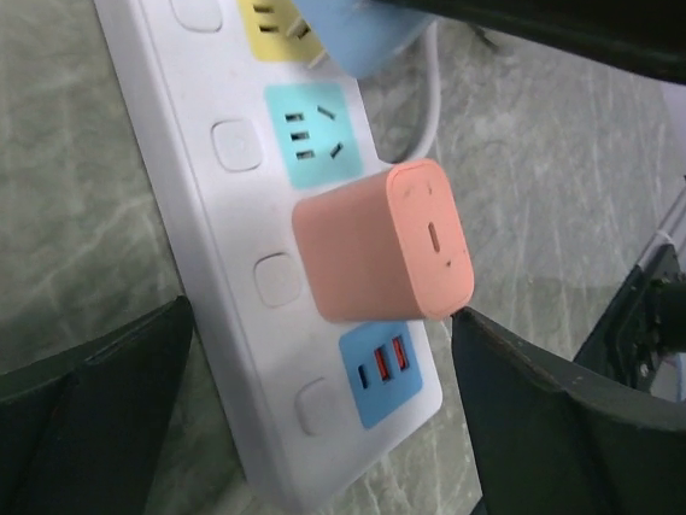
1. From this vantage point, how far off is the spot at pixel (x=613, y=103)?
Looks like 44.2 cm.
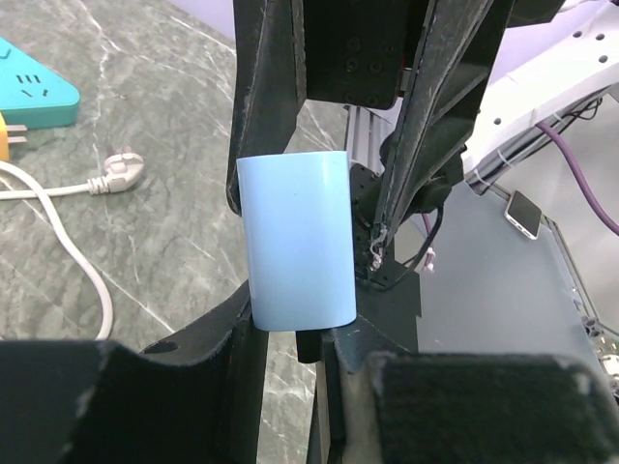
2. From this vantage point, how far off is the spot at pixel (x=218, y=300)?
Looks like 32.8 cm.
